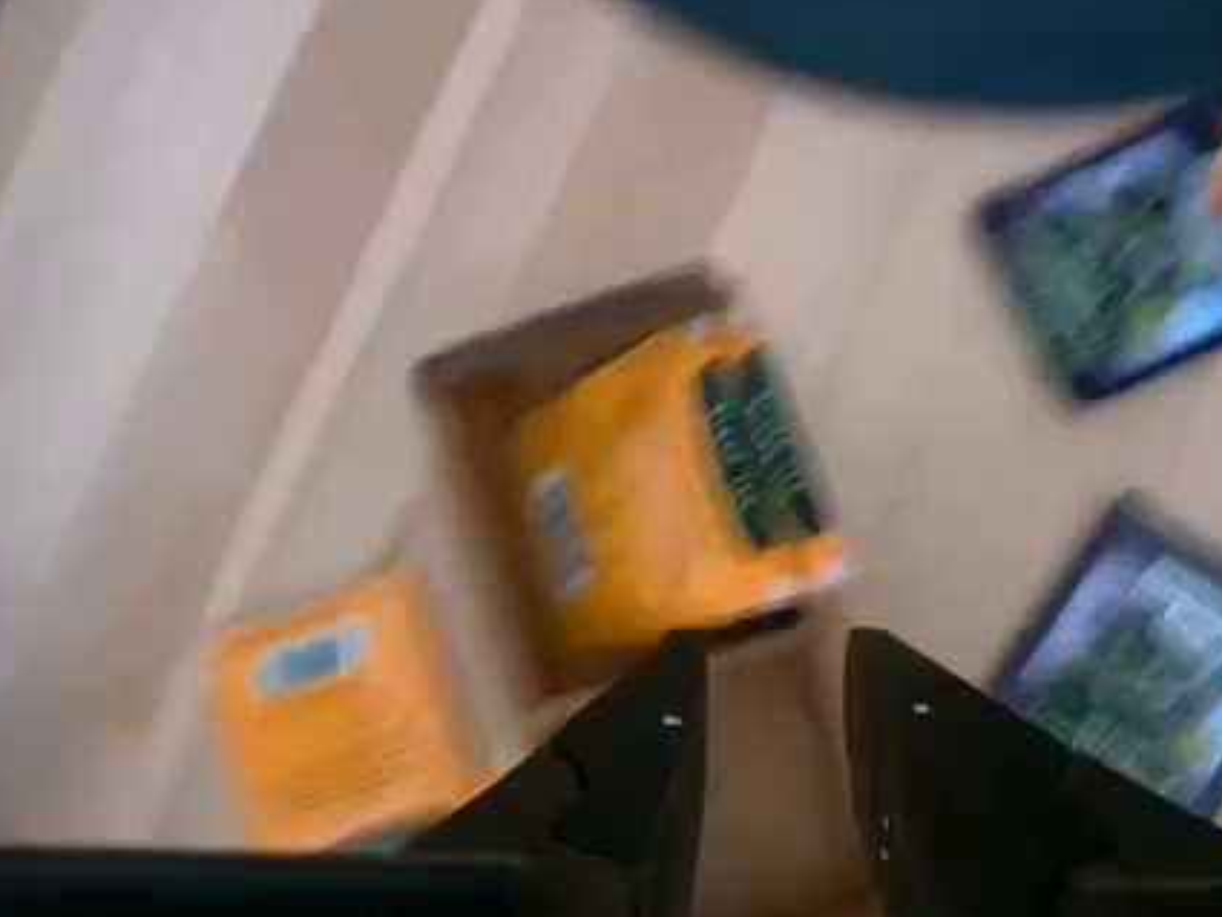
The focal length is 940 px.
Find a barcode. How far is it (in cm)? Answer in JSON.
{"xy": [553, 515], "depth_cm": 23.4}
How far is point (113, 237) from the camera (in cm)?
27.5
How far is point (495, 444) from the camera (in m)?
0.23
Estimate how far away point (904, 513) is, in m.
0.25
